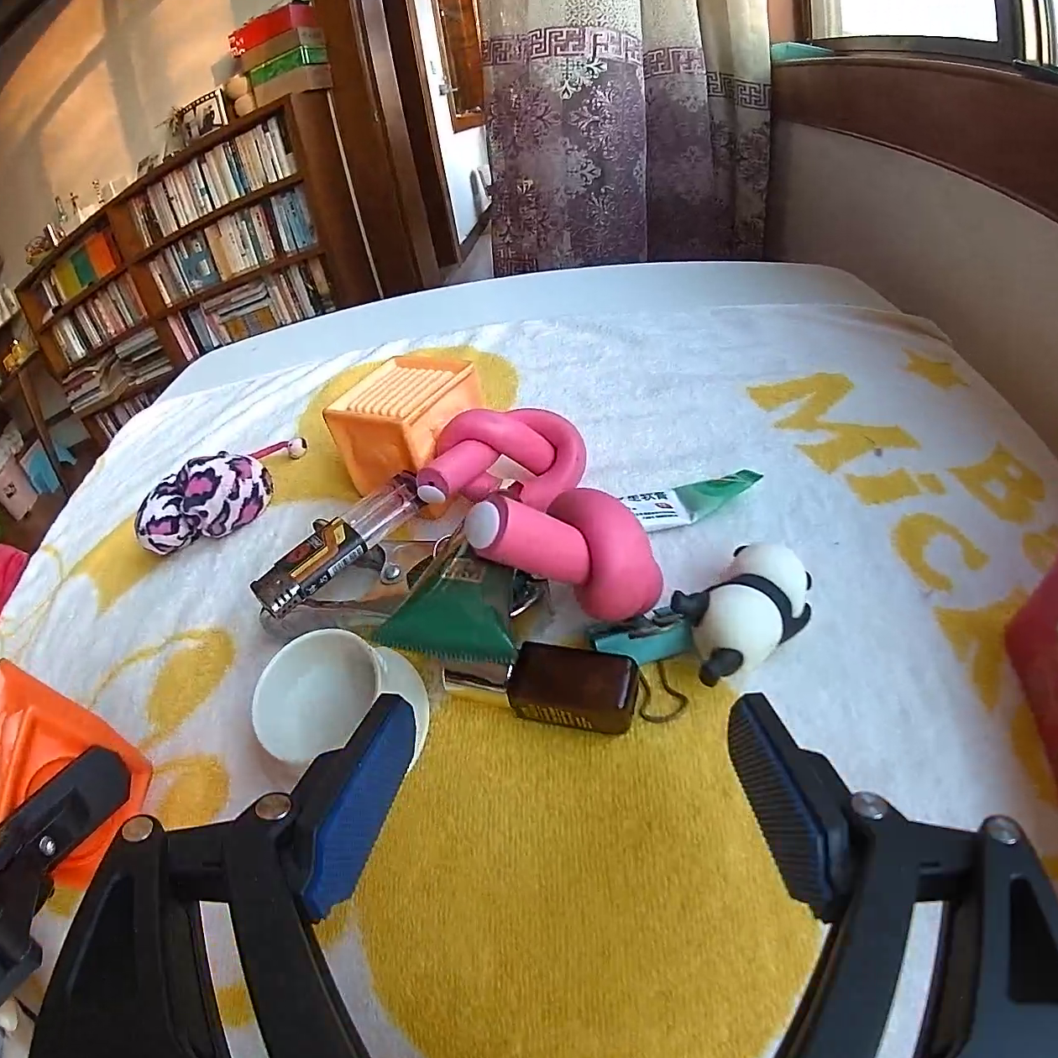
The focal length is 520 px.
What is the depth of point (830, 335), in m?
0.307
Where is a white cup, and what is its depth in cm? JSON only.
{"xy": [319, 693], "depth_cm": 16.9}
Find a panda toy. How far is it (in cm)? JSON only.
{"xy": [756, 610], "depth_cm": 14.6}
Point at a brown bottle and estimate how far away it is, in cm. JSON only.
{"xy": [571, 688], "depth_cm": 14.4}
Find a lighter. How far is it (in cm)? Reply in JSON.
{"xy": [345, 542], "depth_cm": 17.9}
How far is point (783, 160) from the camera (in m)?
0.574
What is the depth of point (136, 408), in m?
1.522
